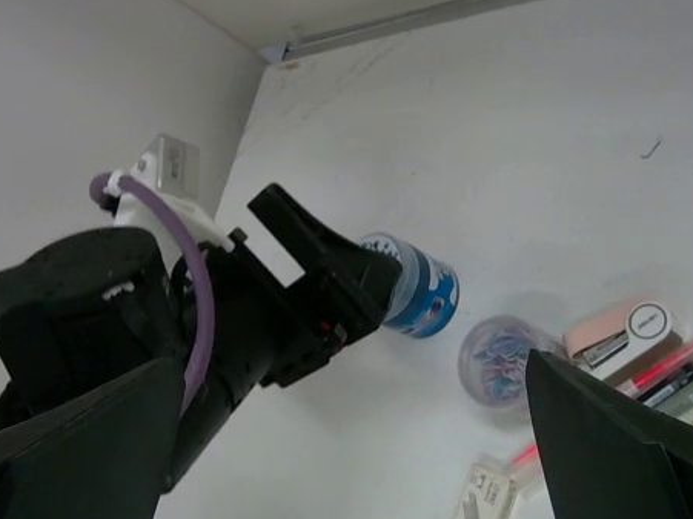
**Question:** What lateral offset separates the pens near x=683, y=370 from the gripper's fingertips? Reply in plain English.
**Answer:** 18.0 cm to the right.

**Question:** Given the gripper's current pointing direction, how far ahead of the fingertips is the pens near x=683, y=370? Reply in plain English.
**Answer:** Around 10.2 cm forward.

